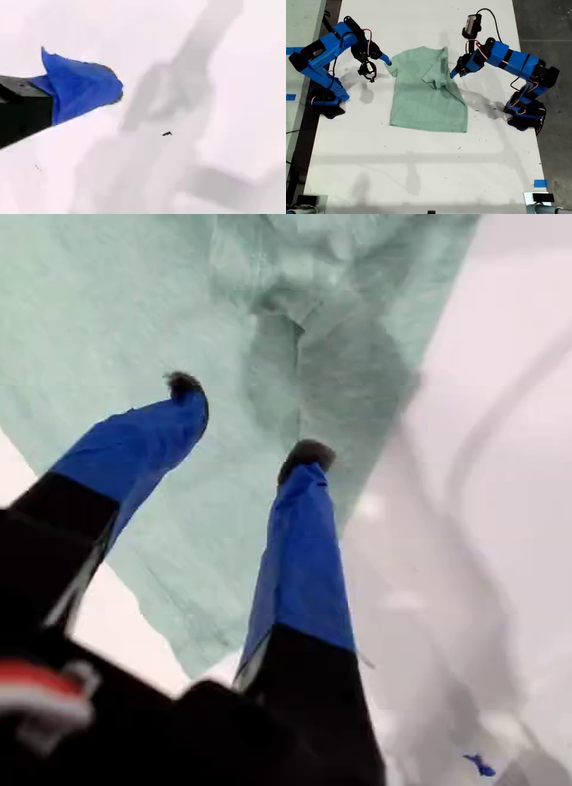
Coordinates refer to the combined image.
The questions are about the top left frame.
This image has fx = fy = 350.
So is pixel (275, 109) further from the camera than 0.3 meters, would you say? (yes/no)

No

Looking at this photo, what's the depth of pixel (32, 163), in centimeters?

20.6 centimeters from the camera.

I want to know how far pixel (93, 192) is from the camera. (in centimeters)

Looks like 18.0 centimeters.

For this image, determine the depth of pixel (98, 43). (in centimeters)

That's 17.8 centimeters.

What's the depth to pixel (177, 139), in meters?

Estimated at 0.153 meters.

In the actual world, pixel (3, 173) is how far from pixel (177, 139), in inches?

The distance is about 5.0 inches.

